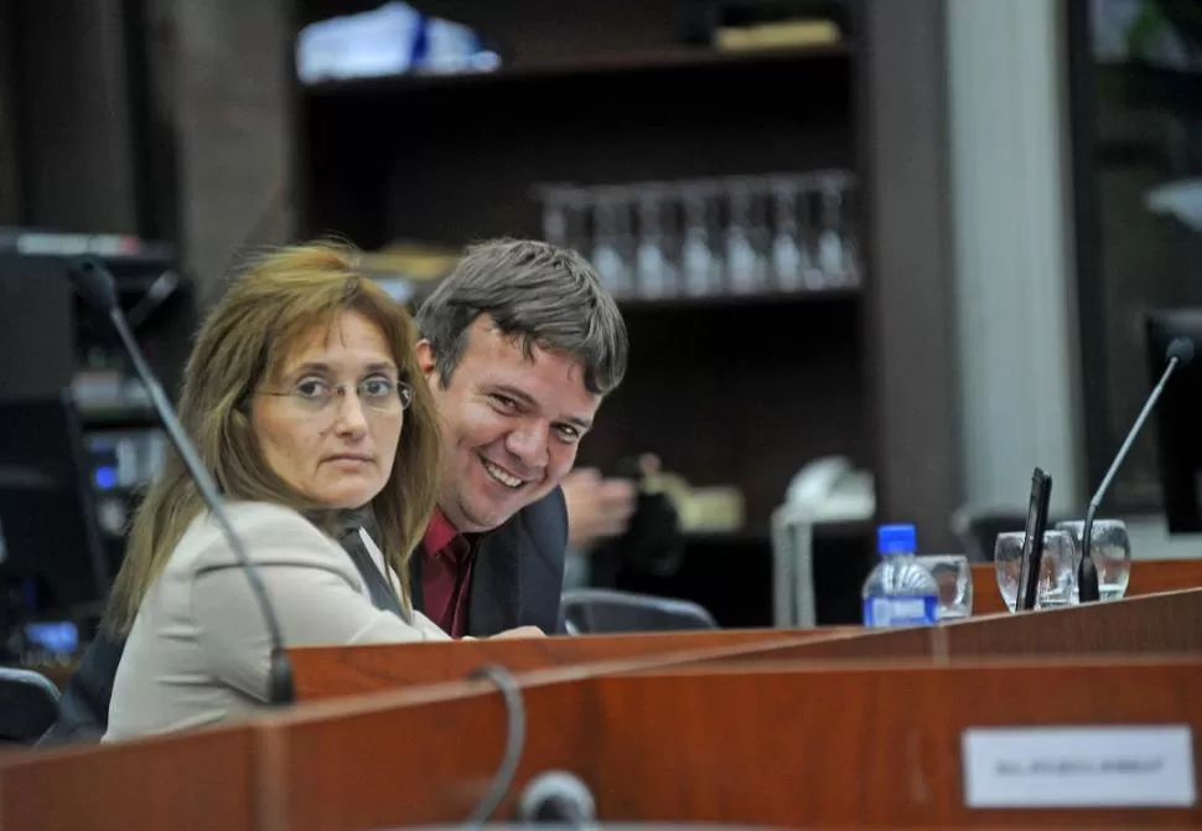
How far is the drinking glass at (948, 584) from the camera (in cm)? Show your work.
Endpoints: (945, 554), (945, 620)
Actual span ≈ 8.2 cm
Span in pixels = 620 − 554 = 66 px
Focal length ≈ 3930 px
Distance from the camera = focal length × actual span ÷ span in pixels = 3930 × 8.2 ÷ 66 = 488.3 cm
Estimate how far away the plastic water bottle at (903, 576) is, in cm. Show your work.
Endpoints: (901, 523), (901, 628)
Actual span ≈ 12.4 cm
Span in pixels = 628 − 523 = 105 px
Distance from the camera = focal length × actual span ÷ span in pixels = 3930 × 12.4 ÷ 105 = 464.1 cm
